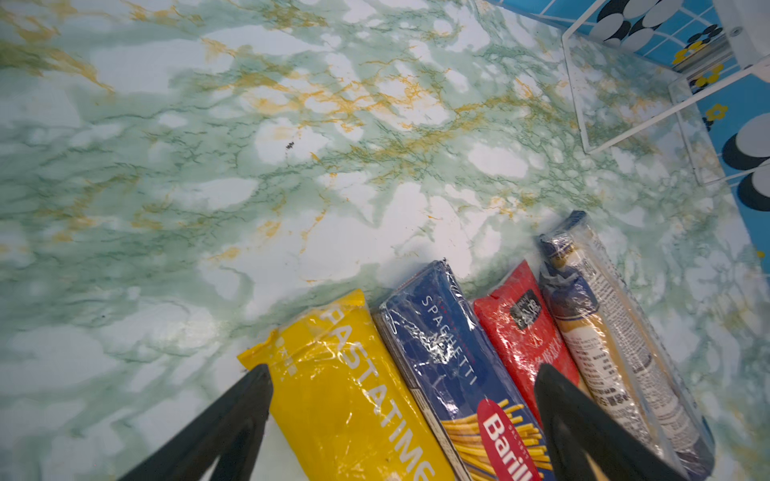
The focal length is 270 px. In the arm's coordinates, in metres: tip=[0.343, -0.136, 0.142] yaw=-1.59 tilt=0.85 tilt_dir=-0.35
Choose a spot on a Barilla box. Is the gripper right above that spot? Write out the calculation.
Barilla box: at (441, 358)
Spot straight below the gripper: (346, 350)
Offset right in the picture: about 0.069 m
Offset up in the picture: about -0.007 m
Picture right, in the arm's axes = (cos(yaw), sin(yaw)) = (cos(-1.59), sin(-1.59)) = (-0.019, -1.000)
Picture up, in the arm's axes = (-sin(yaw), cos(yaw)) = (1.000, -0.019)
Move = offset right * picture right + offset up * picture up = 0.069 * (-0.019, -1.000) + (-0.007) * (1.000, -0.019) = (-0.008, -0.069) m
New position = tip + move = (0.343, -0.136) + (-0.008, -0.069) = (0.335, -0.205) m
Distance to move = sqrt((-0.008)^2 + (-0.069)^2) = 0.069 m
Lined up (within 0.02 m)? 0.069 >= 0.02, so no
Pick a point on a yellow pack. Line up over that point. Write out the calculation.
Yellow pack: at (345, 387)
Spot straight below the gripper: (346, 350)
Offset right in the picture: about 0.000 m
Offset up in the picture: about -0.022 m
Picture right, in the arm's axes = (cos(yaw), sin(yaw)) = (cos(-1.59), sin(-1.59)) = (-0.019, -1.000)
Picture up, in the arm's axes = (-sin(yaw), cos(yaw)) = (1.000, -0.019)
Move = offset right * picture right + offset up * picture up = 0.000 * (-0.019, -1.000) + (-0.022) * (1.000, -0.019) = (-0.022, 0.000) m
New position = tip + move = (0.343, -0.136) + (-0.022, 0.000) = (0.321, -0.136) m
Distance to move = sqrt((-0.022)^2 + 0.000^2) = 0.022 m
Lined up already (within 0.02 m)? 0.022 >= 0.02, so no
